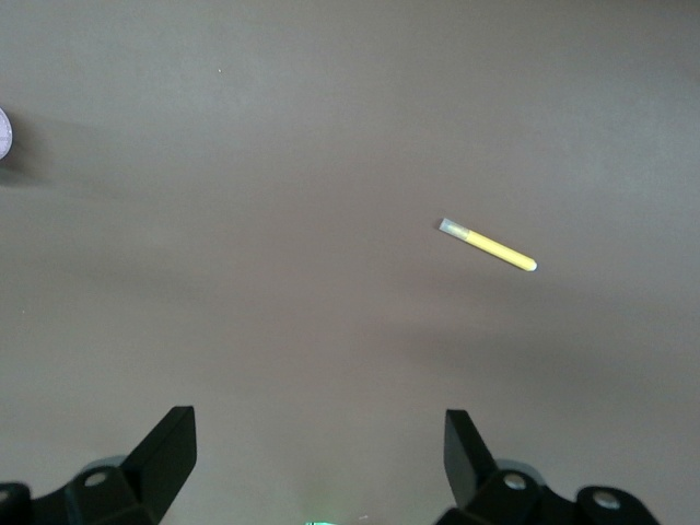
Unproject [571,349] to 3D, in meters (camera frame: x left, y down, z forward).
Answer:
(-0.293, 0.114, 0.564)

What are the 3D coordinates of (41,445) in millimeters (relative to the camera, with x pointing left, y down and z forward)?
(478, 279, 643)

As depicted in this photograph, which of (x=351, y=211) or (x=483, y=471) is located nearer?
(x=483, y=471)

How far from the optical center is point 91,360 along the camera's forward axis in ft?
1.978

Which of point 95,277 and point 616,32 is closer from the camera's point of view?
point 616,32

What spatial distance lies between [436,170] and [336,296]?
0.206 metres

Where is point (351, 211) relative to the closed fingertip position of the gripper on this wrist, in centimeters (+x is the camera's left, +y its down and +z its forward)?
(-0.9, -12.6, 37.0)

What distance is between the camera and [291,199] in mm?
534

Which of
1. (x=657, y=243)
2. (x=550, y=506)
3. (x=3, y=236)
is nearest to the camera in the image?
(x=550, y=506)

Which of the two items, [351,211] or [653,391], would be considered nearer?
[351,211]

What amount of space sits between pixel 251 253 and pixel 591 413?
51.8 cm

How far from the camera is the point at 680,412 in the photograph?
1.901 ft

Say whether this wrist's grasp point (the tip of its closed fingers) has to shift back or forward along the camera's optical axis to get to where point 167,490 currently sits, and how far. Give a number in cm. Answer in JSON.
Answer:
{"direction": "back", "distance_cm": 3.5}

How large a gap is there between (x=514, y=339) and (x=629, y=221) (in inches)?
8.04

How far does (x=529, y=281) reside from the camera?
544 millimetres

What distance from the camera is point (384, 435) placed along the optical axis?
0.609 meters

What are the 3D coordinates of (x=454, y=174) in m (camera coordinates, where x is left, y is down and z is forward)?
(-0.124, -0.110, 0.517)

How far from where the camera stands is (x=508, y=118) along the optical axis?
19.62 inches

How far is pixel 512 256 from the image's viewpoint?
532 mm

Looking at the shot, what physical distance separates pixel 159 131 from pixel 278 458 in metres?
0.484

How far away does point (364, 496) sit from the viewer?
63.7 cm

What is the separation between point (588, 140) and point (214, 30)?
1.509 ft

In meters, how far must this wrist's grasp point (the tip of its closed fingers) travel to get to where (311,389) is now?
0.452

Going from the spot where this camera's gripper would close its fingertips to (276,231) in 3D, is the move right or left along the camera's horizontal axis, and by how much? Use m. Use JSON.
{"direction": "left", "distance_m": 0.088}

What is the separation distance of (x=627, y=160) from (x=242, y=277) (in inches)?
19.69

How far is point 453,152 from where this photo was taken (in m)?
0.511

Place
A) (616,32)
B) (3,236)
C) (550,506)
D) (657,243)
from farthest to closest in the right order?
(3,236)
(657,243)
(616,32)
(550,506)
